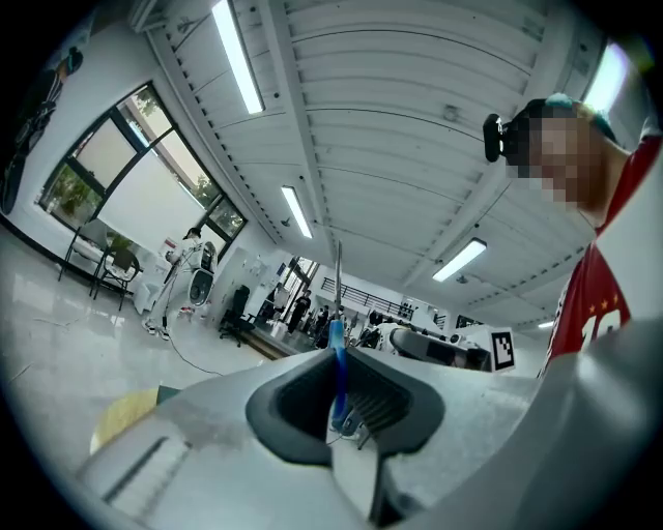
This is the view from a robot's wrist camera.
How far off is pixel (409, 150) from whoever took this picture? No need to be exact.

Looks like 4 ft.

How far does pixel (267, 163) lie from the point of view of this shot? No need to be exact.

7 ft, roughly.

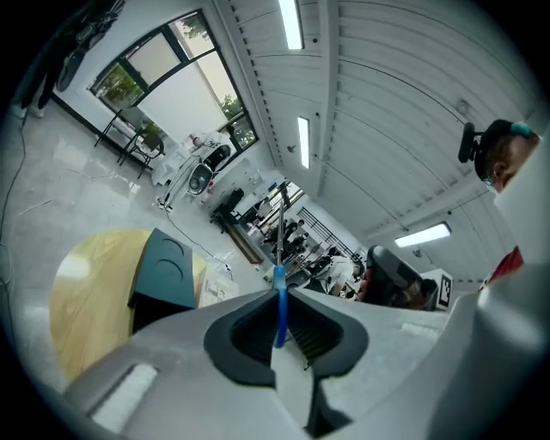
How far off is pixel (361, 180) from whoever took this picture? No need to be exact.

Looks like 7 ft.

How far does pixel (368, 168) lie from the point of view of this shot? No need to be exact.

6 ft, roughly.

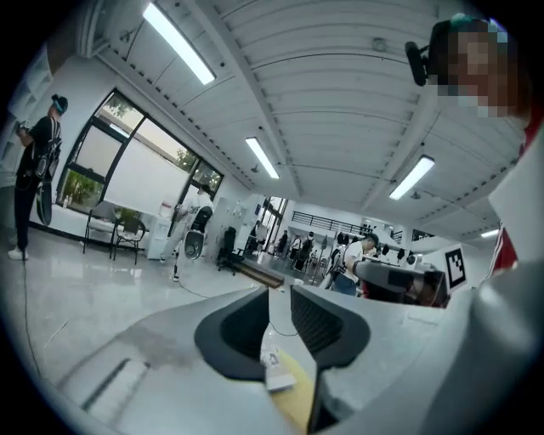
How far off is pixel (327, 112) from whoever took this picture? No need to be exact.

Looks like 4 ft.

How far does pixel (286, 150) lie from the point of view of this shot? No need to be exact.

8 ft, roughly.

